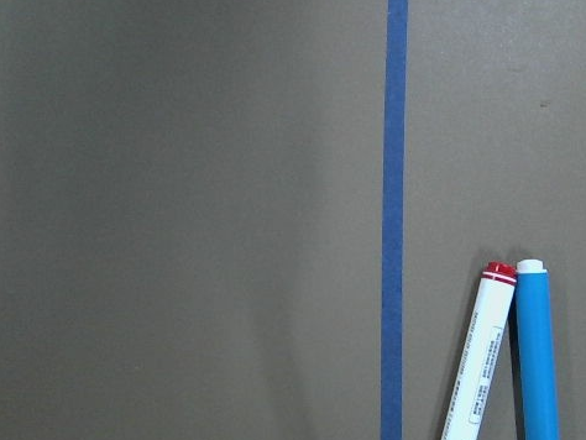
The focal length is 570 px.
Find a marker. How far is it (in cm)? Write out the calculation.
Location: (534, 323)
Edge pixels: (521, 394), (556, 392)
Size in the image = √((556 − 521)² + (394 − 392)²) = 35 px
Actual size ≈ 1.5 cm
Distance from the camera = focal length × actual size / size in the image = 570 × 1.5 / 35 = 24.4 cm
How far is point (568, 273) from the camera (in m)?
0.276
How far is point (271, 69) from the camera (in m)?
0.279
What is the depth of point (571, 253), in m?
0.277
